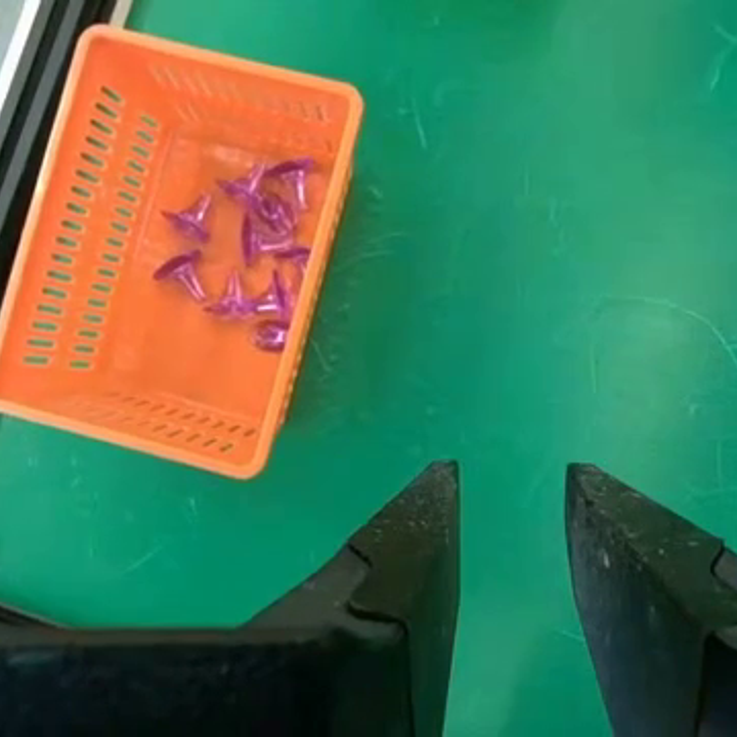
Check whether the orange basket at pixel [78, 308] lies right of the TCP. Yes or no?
no
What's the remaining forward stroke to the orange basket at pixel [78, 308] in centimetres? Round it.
around 18 cm
